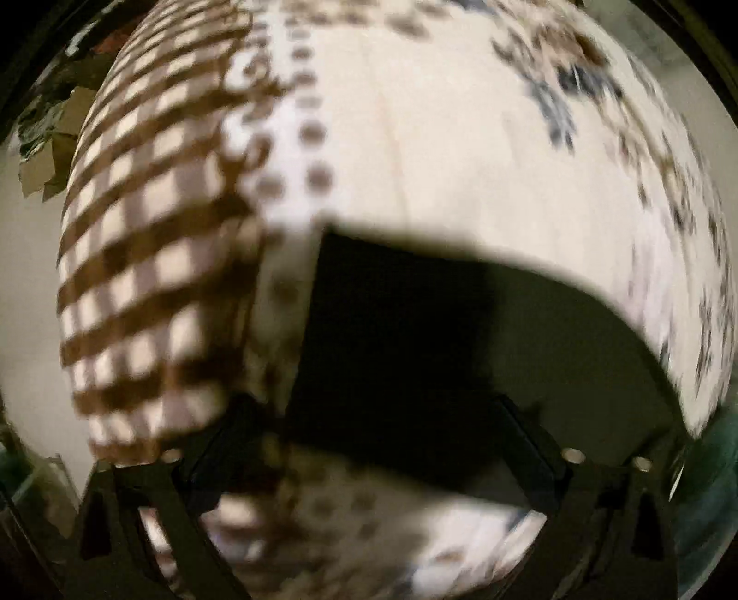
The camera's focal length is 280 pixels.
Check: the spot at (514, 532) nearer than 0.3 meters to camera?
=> Yes
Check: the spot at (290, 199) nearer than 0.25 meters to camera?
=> Yes
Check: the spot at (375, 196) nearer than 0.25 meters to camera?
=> Yes
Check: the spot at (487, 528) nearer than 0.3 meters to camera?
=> Yes
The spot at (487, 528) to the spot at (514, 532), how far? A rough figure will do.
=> 4 centimeters
